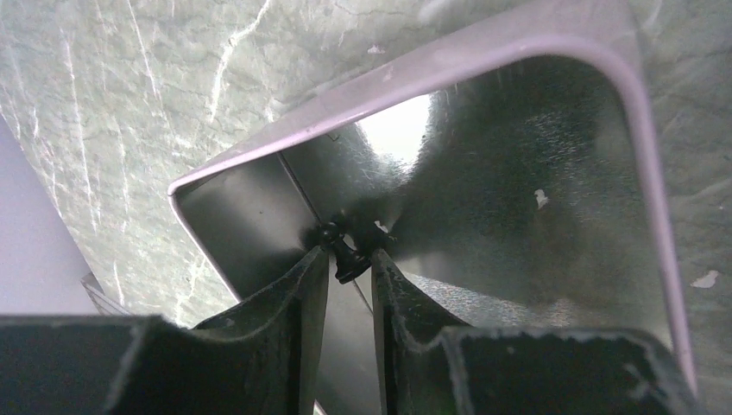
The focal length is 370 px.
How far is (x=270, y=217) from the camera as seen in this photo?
14.0 cm

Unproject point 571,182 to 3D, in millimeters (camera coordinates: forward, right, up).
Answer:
(98, 55, 7)

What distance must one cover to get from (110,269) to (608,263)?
408mm

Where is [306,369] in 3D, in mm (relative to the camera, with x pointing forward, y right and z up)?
(97, -15, -42)

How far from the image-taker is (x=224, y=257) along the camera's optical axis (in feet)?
0.402

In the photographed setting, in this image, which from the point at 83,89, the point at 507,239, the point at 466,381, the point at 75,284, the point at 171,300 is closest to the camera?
the point at 466,381

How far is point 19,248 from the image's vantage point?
34.9cm

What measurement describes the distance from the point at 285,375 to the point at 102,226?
0.309 metres

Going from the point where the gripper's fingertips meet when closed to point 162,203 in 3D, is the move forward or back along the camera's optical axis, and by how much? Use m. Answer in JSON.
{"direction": "forward", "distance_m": 0.078}

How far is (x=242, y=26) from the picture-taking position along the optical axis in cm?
12.5

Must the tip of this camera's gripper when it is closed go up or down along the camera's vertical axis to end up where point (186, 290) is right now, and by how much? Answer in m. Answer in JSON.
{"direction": "down", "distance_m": 0.045}

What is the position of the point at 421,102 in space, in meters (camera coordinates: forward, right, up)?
(0.107, 0.016, 0.031)

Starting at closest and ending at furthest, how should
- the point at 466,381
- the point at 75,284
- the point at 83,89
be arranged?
the point at 466,381
the point at 83,89
the point at 75,284

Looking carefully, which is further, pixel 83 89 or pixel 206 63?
pixel 83 89

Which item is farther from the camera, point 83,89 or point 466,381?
point 83,89

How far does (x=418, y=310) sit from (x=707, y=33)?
0.080 meters

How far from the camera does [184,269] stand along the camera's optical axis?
26.8 centimetres

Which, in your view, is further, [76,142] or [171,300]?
[171,300]

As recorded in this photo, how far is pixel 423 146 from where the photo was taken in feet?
0.374

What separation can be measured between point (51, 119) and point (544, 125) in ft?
0.958

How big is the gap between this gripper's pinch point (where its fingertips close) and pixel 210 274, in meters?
0.142

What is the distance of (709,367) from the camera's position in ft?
0.357

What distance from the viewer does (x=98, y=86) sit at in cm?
19.0

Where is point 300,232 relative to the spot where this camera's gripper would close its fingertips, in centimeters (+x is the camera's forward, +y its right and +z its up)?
(0.2, -2.0, 0.8)

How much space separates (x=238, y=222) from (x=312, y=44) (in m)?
0.064

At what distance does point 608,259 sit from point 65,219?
42.5 centimetres

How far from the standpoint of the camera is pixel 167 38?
146mm
